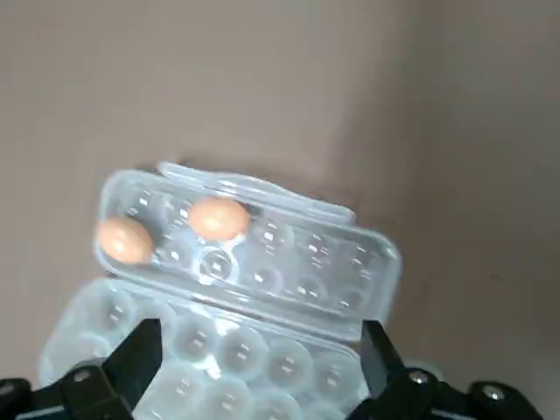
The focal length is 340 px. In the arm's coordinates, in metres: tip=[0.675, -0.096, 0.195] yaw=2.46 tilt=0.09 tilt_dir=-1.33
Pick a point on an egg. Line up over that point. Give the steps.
Egg: at (219, 219)
Where the gripper would land: (289, 251)
Gap right in the image ≈ -0.065 m
Gap up in the image ≈ 0.035 m
Image right, in the arm's axes = (cos(yaw), sin(yaw)) = (cos(2.46), sin(2.46)) = (-0.777, 0.630)
Image up, in the arm's axes = (-sin(yaw), cos(yaw)) = (-0.630, -0.777)
Move = gap right × image right + gap up × image up = -0.065 × (-0.777, 0.630) + 0.035 × (-0.630, -0.777) = (0.028, -0.068) m
Goal = tip + move = (0.675, -0.096) + (0.028, -0.068) = (0.703, -0.164) m
Distance to move = √(0.028² + (-0.068)²) = 0.074 m
Already lined up (within 0.02 m)? 0.074 ≥ 0.02, so no
